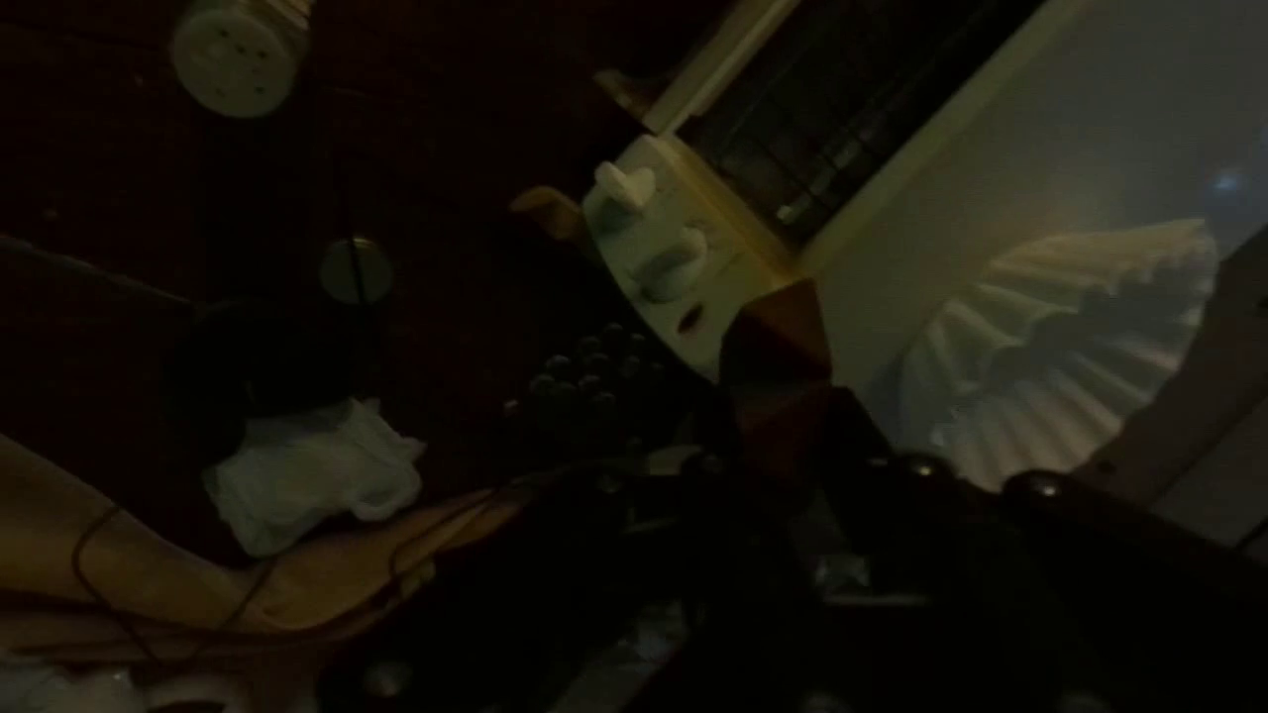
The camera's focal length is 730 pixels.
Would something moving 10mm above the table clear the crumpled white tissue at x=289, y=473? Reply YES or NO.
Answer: NO
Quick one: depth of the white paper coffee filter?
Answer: 368mm
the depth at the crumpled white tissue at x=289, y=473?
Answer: 495mm
